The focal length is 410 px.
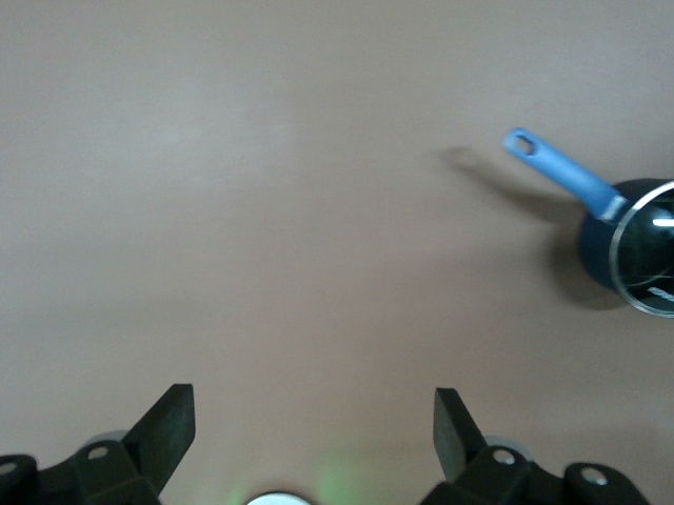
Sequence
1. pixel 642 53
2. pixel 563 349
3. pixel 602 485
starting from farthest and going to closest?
pixel 563 349
pixel 642 53
pixel 602 485

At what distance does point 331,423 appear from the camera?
0.647 meters

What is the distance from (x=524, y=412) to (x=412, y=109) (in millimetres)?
490

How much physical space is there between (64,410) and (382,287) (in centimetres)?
55.0

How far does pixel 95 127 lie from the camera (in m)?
0.551

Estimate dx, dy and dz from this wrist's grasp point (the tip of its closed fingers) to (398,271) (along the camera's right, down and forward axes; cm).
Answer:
(9.4, -4.1, 42.5)

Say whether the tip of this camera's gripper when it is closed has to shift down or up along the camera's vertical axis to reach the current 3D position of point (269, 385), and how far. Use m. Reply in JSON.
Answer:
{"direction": "down", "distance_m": 0.138}

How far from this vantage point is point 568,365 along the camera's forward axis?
616mm

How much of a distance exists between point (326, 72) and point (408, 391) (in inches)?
18.81

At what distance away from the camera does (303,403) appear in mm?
640

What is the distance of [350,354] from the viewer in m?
0.619

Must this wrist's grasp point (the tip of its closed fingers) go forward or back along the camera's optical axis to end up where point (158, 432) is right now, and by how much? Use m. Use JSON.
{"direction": "back", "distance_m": 0.044}

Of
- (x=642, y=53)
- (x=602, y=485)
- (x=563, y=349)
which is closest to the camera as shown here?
(x=602, y=485)

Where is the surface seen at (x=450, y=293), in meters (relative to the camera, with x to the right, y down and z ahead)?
(0.160, 0.052, 0.594)

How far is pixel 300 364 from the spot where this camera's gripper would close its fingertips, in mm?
474

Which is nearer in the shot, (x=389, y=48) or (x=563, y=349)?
(x=389, y=48)

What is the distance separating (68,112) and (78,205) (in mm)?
127

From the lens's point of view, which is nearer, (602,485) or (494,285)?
(602,485)

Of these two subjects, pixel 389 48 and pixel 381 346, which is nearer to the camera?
pixel 389 48

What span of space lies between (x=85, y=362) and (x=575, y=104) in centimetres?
80.2

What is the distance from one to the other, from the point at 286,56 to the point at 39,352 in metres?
0.583

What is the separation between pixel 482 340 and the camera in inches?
24.01

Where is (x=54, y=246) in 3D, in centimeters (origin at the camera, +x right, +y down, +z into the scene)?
(-41.8, -1.5, 59.1)

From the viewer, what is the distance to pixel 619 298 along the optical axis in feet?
1.939

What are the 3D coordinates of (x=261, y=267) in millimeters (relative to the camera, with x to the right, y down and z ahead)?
(-114, 16, 591)

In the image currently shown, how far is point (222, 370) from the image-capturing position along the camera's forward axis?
24.83 inches

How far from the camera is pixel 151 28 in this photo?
0.521 metres
